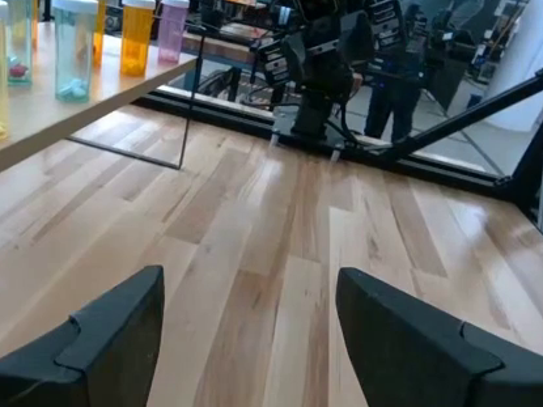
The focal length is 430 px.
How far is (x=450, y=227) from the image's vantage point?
0.606 metres

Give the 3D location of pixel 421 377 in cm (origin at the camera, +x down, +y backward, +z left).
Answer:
(3.0, -7.4, -2.5)

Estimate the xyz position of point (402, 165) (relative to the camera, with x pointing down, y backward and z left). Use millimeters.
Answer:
(-64, -751, -218)

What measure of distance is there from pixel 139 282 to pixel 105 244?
316mm

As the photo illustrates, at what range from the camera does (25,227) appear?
369mm

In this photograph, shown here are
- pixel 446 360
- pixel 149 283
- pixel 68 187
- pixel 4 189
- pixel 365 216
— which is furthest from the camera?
pixel 365 216

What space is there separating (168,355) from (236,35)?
1722 millimetres

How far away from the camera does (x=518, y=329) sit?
1.413 ft

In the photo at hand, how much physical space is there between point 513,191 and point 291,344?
576 millimetres

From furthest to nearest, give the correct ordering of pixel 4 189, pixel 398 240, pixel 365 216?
pixel 365 216
pixel 398 240
pixel 4 189

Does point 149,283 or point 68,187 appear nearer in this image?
point 149,283

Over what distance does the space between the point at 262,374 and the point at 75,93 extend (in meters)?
0.231

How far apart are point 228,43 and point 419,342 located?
1778 millimetres

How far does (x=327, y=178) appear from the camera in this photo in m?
0.658

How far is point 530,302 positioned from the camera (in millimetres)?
479

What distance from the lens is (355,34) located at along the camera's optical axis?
58.0 cm

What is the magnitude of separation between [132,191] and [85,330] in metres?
0.431

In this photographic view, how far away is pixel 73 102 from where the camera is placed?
264mm

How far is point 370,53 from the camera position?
571 millimetres

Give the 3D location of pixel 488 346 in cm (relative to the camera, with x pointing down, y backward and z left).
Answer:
(2.3, -7.1, -3.4)

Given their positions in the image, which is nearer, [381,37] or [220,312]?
[220,312]

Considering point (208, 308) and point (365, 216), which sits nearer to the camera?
point (208, 308)

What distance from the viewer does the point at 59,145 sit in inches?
20.86
